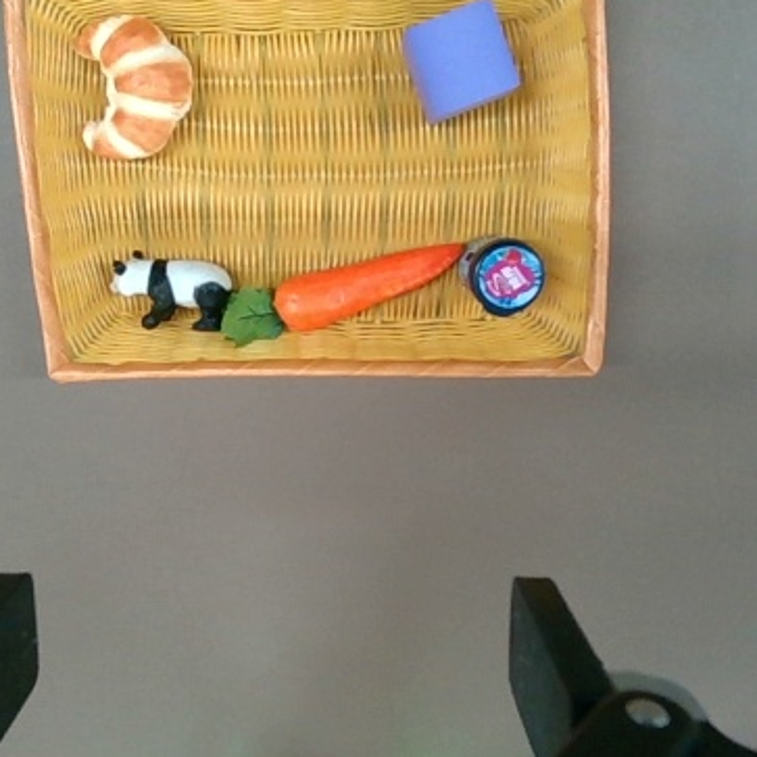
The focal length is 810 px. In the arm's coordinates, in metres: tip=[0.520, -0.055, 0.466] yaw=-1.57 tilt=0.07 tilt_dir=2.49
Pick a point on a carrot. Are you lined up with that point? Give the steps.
Carrot: at (357, 290)
Where the gripper would land: (336, 316)
Error right in the image: about 0.015 m
Error up in the image: about 0.020 m
Image right, in the arm's axes = (cos(yaw), sin(yaw)) = (cos(-1.57), sin(-1.57)) = (0.001, -1.000)
Image up, in the arm's axes = (-sin(yaw), cos(yaw)) = (1.000, 0.001)
Move = error right * image right + error up * image up = 0.015 * (0.001, -1.000) + 0.020 * (1.000, 0.001) = (0.020, -0.015) m
New position = tip + move = (0.520, -0.055) + (0.020, -0.015) = (0.540, -0.070) m
Length of the move = sqrt(0.020^2 + (-0.015)^2) = 0.025 m
Lined up (within 0.02 m)? 0.025 >= 0.02, so no
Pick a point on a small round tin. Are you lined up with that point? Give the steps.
Small round tin: at (505, 276)
Where the gripper would land: (336, 316)
Error right in the image: about 0.112 m
Error up in the image: about 0.035 m
Image right, in the arm's axes = (cos(yaw), sin(yaw)) = (cos(-1.57), sin(-1.57)) = (0.001, -1.000)
Image up, in the arm's axes = (-sin(yaw), cos(yaw)) = (1.000, 0.001)
Move = error right * image right + error up * image up = 0.112 * (0.001, -1.000) + 0.035 * (1.000, 0.001) = (0.035, -0.112) m
New position = tip + move = (0.520, -0.055) + (0.035, -0.112) = (0.555, -0.167) m
Length of the move = sqrt(0.035^2 + (-0.112)^2) = 0.117 m
Lined up (within 0.02 m)? 0.117 >= 0.02, so no
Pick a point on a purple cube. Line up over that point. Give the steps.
Purple cube: at (461, 59)
Where the gripper would land: (336, 316)
Error right in the image: about 0.085 m
Error up in the image: about 0.175 m
Image right, in the arm's axes = (cos(yaw), sin(yaw)) = (cos(-1.57), sin(-1.57)) = (0.001, -1.000)
Image up, in the arm's axes = (-sin(yaw), cos(yaw)) = (1.000, 0.001)
Move = error right * image right + error up * image up = 0.085 * (0.001, -1.000) + 0.175 * (1.000, 0.001) = (0.175, -0.085) m
New position = tip + move = (0.520, -0.055) + (0.175, -0.085) = (0.695, -0.140) m
Length of the move = sqrt(0.175^2 + (-0.085)^2) = 0.195 m
Lined up already (within 0.02 m)? 0.195 >= 0.02, so no
